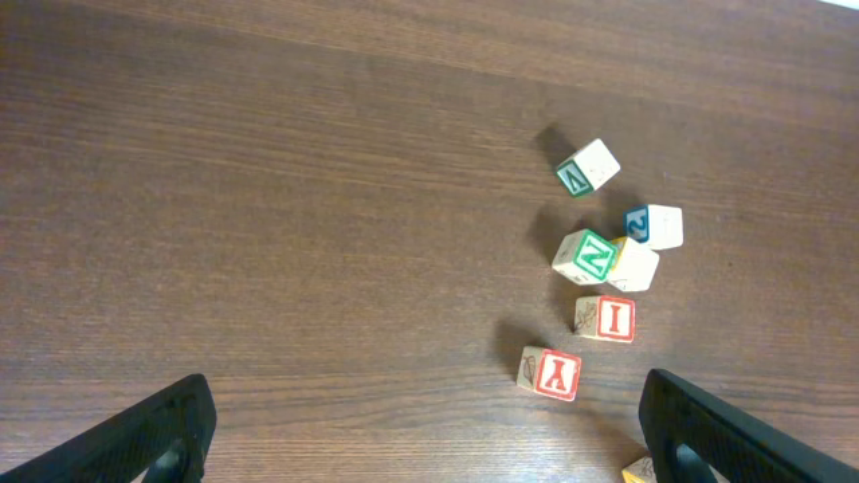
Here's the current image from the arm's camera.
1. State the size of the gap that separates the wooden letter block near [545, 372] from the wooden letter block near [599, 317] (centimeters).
Approximately 2.0 centimetres.
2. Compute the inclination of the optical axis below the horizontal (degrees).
Approximately 74°.
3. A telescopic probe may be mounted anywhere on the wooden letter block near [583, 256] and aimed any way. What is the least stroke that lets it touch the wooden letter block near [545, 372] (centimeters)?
Approximately 5.7 centimetres.
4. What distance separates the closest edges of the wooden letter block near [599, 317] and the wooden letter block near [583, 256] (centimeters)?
Approximately 0.9 centimetres.
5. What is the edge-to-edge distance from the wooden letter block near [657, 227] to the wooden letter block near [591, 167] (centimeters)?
Approximately 3.4 centimetres.
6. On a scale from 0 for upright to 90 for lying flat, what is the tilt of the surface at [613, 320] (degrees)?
Approximately 89°.
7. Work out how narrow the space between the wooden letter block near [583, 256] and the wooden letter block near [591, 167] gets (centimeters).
Approximately 3.3 centimetres.
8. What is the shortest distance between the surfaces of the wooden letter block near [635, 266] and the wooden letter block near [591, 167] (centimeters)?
Approximately 4.1 centimetres.
